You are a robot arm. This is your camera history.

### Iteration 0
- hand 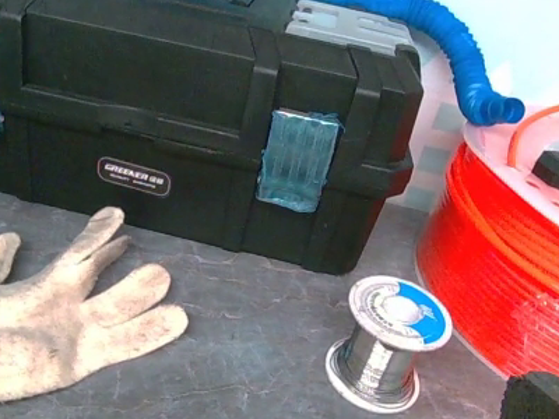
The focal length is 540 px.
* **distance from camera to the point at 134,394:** 12 in
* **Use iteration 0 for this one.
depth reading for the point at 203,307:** 15 in

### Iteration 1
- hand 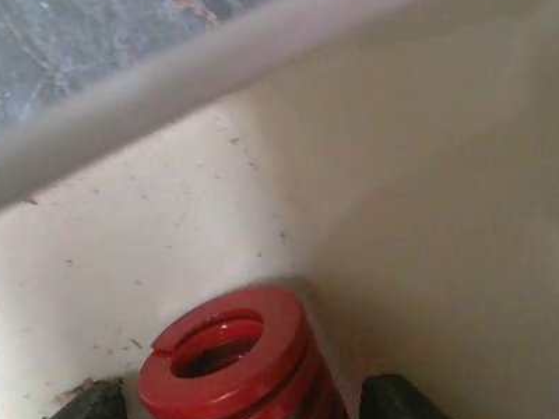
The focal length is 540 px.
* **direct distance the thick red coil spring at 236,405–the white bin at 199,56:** 2 in
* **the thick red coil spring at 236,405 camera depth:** 3 in
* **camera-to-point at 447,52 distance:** 5 in
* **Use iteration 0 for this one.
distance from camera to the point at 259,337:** 15 in
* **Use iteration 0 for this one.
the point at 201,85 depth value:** 15 in
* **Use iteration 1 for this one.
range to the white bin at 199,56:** 4 in
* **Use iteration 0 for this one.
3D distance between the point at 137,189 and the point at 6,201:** 5 in
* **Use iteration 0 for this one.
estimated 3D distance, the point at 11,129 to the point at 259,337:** 10 in
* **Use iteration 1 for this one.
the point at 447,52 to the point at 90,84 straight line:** 3 in
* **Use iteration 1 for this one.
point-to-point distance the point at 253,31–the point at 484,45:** 2 in
